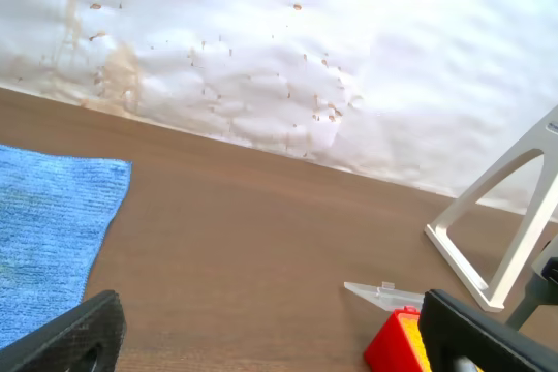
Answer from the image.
### gripper cam: up or down to line up with the tip box @ (401, 341)?
down

### What distance along the pointing axis separates the jaws from the cloth @ (11, 223)?
approximately 17.0cm

### After going 30cm forward, am I still short of the tip box @ (401, 341)?
nope

